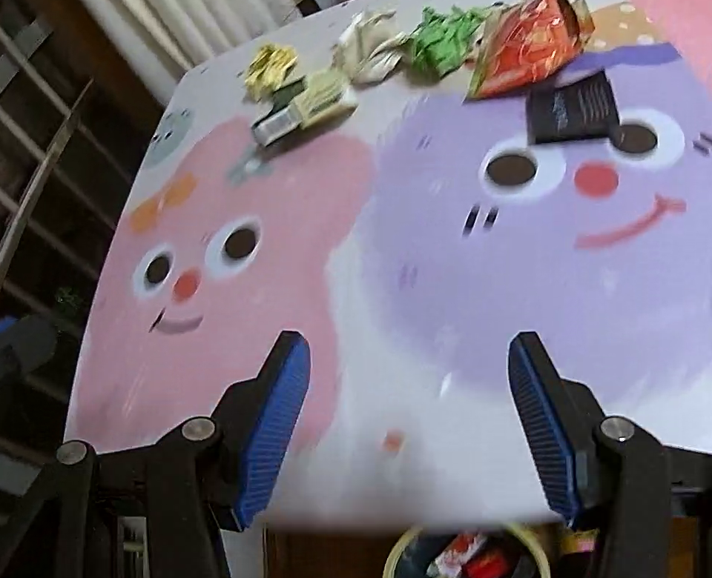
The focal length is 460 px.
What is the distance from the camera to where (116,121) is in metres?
0.873

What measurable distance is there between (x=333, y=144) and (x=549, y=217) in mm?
232

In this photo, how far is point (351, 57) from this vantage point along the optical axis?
437 millimetres

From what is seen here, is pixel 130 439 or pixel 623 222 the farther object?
pixel 130 439

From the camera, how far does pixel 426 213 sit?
0.348 m

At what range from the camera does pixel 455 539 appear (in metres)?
0.748

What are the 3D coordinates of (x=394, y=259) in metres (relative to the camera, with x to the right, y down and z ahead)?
(0.029, -0.022, 0.342)

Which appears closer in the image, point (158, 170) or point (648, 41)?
point (648, 41)

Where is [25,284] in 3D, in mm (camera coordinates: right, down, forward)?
(-569, 19, 634)

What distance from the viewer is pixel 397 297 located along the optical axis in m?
0.325

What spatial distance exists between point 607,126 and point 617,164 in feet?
0.113

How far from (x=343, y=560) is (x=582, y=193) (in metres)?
0.905

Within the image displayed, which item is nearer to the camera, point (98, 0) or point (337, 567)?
point (98, 0)

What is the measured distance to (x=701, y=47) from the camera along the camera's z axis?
1.469 feet

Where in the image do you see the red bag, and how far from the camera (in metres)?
[526,45], 0.350 metres

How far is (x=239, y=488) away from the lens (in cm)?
7.8

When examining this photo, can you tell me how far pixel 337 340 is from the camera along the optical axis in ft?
1.085

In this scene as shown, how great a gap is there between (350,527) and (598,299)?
21.4 cm
